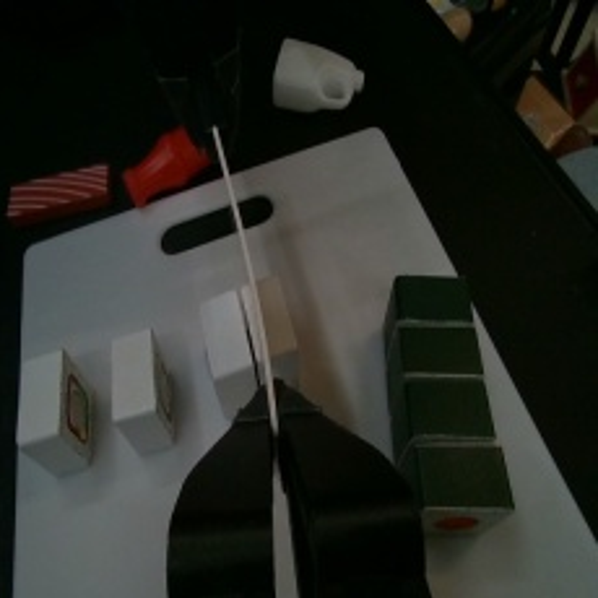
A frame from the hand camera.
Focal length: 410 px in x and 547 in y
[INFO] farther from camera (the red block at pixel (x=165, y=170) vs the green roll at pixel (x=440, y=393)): red block
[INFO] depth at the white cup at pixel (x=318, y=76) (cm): 30.3
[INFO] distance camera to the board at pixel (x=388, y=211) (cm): 27.2
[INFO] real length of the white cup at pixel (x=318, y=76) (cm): 6.8
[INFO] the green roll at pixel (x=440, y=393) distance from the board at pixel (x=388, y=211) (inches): 4.9
